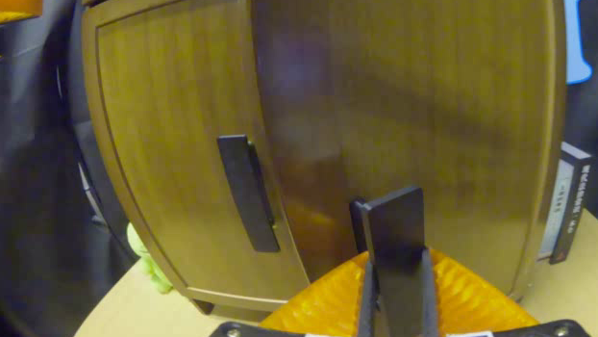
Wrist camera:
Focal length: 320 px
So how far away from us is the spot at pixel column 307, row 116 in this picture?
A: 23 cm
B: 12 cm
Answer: B: 12 cm
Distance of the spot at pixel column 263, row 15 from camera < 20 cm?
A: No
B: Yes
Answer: B: Yes
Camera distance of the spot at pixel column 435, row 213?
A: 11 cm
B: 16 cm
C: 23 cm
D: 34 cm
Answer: B: 16 cm
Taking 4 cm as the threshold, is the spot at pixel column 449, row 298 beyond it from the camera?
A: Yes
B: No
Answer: A: Yes
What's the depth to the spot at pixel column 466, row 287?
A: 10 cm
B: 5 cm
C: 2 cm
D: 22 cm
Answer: A: 10 cm
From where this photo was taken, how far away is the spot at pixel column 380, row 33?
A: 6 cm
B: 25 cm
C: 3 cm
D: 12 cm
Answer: D: 12 cm
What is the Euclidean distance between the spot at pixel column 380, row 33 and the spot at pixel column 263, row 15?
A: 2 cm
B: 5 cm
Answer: B: 5 cm
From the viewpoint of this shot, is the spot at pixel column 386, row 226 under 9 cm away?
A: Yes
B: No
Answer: B: No
